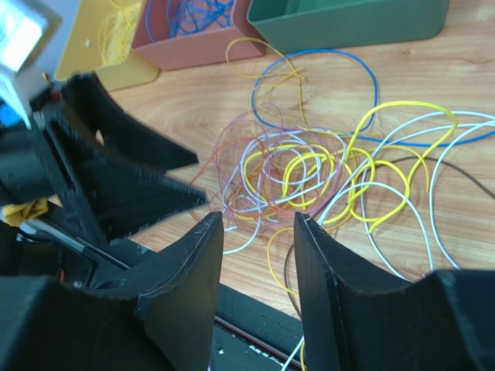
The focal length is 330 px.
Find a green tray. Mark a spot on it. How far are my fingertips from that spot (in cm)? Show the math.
Where the fingertips would meet: at (256, 222), depth ~ 14.9 cm
Green tray: at (300, 24), depth ~ 32.2 cm
Forward = object depth - fingertip depth = 32.2 - 14.9 = 17.3 cm
Right of the fingertips ~ 4.2 cm
Down from the fingertips ~ -17.2 cm
Total distance = sqrt(forward**2 + right**2 + down**2) = sqrt(17.3**2 + 4.2**2 + (-17.2)**2) = 24.8 cm
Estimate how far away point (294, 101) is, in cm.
36.0
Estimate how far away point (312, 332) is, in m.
0.093
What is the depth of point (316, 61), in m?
0.358
